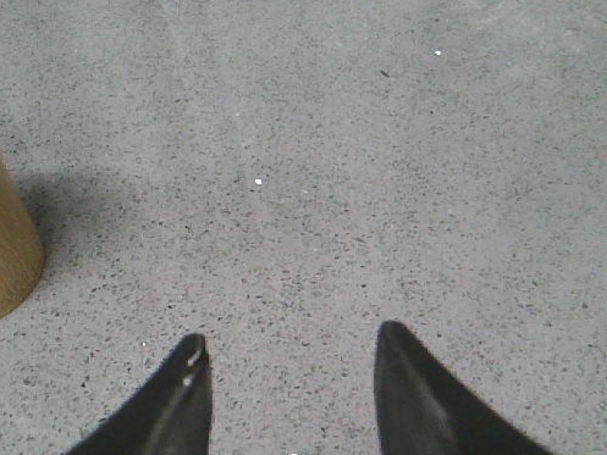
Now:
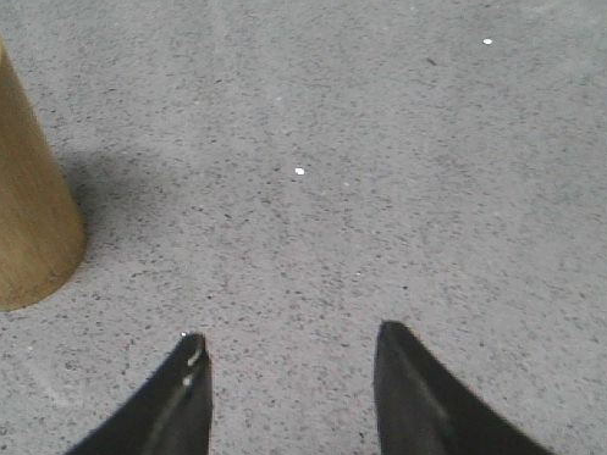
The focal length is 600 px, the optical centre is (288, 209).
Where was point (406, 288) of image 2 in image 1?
[364, 286]
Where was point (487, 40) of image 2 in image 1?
[438, 52]
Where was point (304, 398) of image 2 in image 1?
[266, 398]
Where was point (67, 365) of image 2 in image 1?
[26, 381]
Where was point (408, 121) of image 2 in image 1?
[363, 129]
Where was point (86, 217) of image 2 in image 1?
[45, 236]
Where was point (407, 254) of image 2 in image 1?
[364, 254]
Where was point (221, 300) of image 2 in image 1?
[182, 309]
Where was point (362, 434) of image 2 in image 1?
[323, 429]
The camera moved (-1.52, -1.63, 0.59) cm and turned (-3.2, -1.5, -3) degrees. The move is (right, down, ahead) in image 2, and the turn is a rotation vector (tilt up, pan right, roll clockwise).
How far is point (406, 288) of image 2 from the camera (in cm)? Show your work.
In image 1: (364, 286)
Lens distortion: small
Without the rotation = (364, 286) rotated by (3.2, 1.5, 3) degrees = (376, 257)
Parallax in y = 257 − 288 = -31 px
Pixels from centre = 257 − 209 = 48 px
Depth = (focal length × move down − pixels from centre × move ahead) ÷ parallax = (600 × (-1.63) − 48 × 0.59) ÷ (-31) = (-978 − 28.32) ÷ (-31) = -1006.32 ÷ (-31) = 32.5 cm
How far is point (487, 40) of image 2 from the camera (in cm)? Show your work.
In image 1: (438, 52)
Lens distortion: small
Without the rotation = (438, 52) rotated by (3.2, 1.5, 3) degrees = (466, 23)
Parallax in x = 466 − 487 = -21 px
Pixels from centre = 466 − 288 = 178 px
Depth = (focal length × move right − pixels from centre × move ahead) ÷ parallax = (600 × (-1.52) − 178 × 0.59) ÷ (-21) = (-912 − 105.02) ÷ (-21) = -1017.02 ÷ (-21) = 48.4 cm
